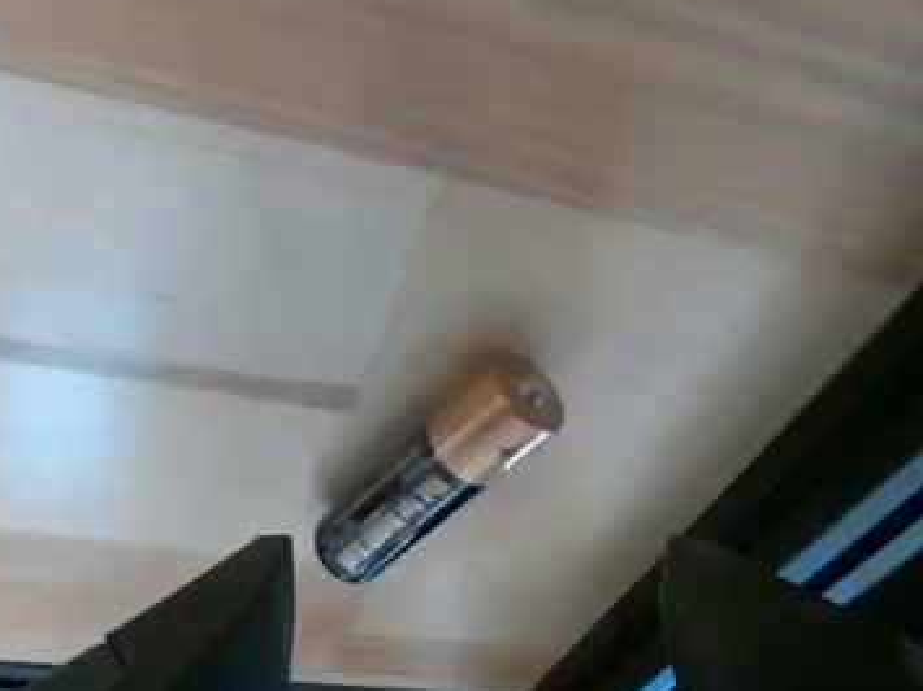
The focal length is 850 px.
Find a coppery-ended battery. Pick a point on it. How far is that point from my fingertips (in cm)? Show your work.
Where the fingertips would meet: at (482, 583), depth ~ 10.9 cm
Coppery-ended battery: at (497, 416), depth ~ 12.3 cm
Ahead = object depth - fingertip depth = 12.3 - 10.9 = 1.4 cm
Right of the fingertips ~ 0.4 cm
Down from the fingertips ~ -2.2 cm
Straight-line distance = sqrt(ahead**2 + right**2 + down**2) = sqrt(1.4**2 + 0.4**2 + (-2.2)**2) = 2.6 cm
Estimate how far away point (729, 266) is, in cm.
11.1
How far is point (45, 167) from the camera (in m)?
0.09
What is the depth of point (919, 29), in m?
0.09
